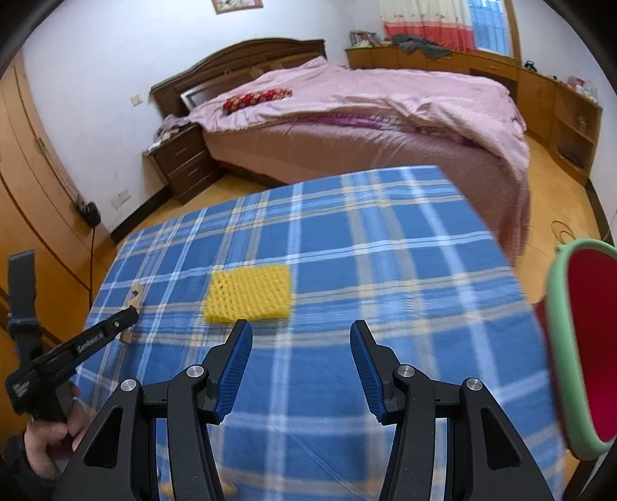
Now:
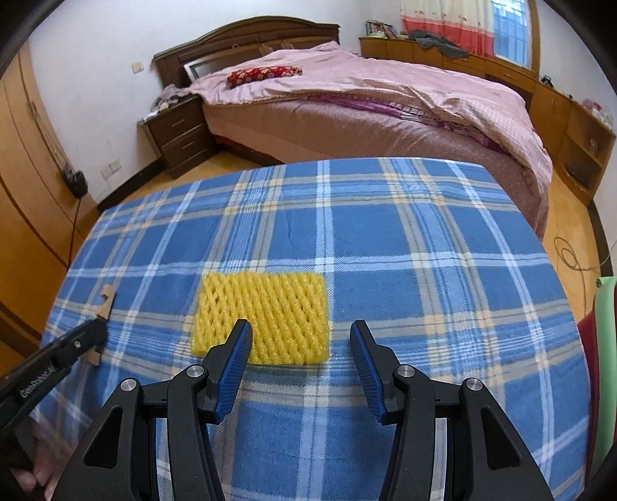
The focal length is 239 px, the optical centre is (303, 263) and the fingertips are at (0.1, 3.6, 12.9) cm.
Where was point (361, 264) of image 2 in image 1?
[317, 256]
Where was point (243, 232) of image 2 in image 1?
[239, 244]
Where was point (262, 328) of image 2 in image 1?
[248, 298]
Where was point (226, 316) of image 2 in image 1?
[227, 295]
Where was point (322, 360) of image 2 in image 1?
[286, 315]
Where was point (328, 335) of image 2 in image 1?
[292, 302]
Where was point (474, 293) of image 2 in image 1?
[405, 267]
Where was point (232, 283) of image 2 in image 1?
[231, 276]
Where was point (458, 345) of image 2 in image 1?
[386, 304]
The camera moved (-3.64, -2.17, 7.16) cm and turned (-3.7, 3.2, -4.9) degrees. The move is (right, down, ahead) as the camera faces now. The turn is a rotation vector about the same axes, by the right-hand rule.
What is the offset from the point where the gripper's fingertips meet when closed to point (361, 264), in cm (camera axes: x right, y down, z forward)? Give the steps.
Match in image 1: (317, 256)
Lens distortion: small
Corrected for the turn = (317, 256) rotated by (3.7, -3.2, 4.9) degrees = (305, 241)
Parallax in x = 305 − 361 = -56 px
Pixels from centre = 305 − 303 = 2 px
Depth = (focal length × move right − pixels from centre × move ahead) ÷ parallax = (239 × (-3.64) − 2 × 7.16) ÷ (-56) = (-869.96 − 14.32) ÷ (-56) = -884.28 ÷ (-56) = 15.8 cm
Right of the camera = (x − centre x) × depth ÷ focal length = (361 − 303) × 15.8 ÷ 239 = 3.8 cm
Down from the camera = (y − centre y) × depth ÷ focal length = (264 − 263) × 15.8 ÷ 239 = 0.1 cm
From the fingertips = (right, down, depth) − fingertips = (3.8, 0.1, 15.8) − (0.1, 3.6, 12.9) = (3.7, -3.5, 2.9) cm
Is that point where the fingertips would close? no
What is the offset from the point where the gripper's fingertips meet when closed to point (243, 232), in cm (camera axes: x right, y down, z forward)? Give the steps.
Match in image 1: (239, 244)
Lens distortion: small
Corrected for the turn = (239, 244) rotated by (3.7, -3.2, 4.9) degrees = (226, 222)
Parallax in x = 226 − 243 = -17 px
Pixels from centre = 226 − 303 = -77 px
Depth = (focal length × move right − pixels from centre × move ahead) ÷ parallax = (239 × (-3.64) − (-77) × 7.16) ÷ (-17) = (-869.96 − (-551.32)) ÷ (-17) = -318.64 ÷ (-17) = 18.7 cm
Right of the camera = (x − centre x) × depth ÷ focal length = (243 − 303) × 18.7 ÷ 239 = -4.7 cm
Down from the camera = (y − centre y) × depth ÷ focal length = (232 − 263) × 18.7 ÷ 239 = -2.4 cm
From the fingertips = (right, down, depth) − fingertips = (-4.7, -2.4, 18.7) − (0.1, 3.6, 12.9) = (-4.8, -6.0, 5.8) cm
Is that point where the fingertips would close? no
